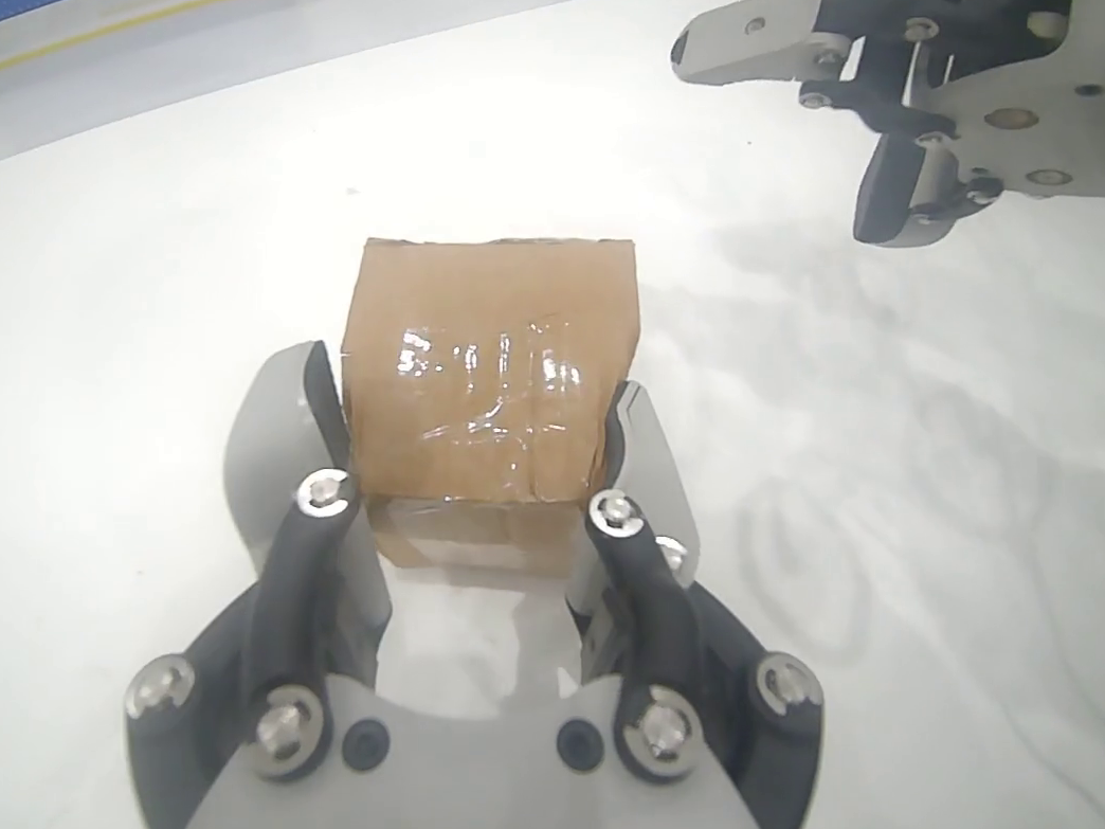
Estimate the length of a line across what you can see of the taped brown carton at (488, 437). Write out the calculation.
Real size ≈ 9.6 cm
Edges: (487, 567), (491, 244)
Size in the image = √((491 - 487)² + (567 - 244)²) = 323 px
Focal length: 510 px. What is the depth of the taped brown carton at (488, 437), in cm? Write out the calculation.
Depth = focal length · real size / size in the image = 510 · 9.6 / 323 = 15.2 cm
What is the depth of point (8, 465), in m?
0.22
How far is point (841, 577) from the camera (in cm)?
17.7
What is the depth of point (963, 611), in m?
0.17
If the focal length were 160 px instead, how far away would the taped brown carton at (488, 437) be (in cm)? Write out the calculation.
Depth = focal length · real size / size in the image = 160 · 9.6 / 323 = 4.8 cm
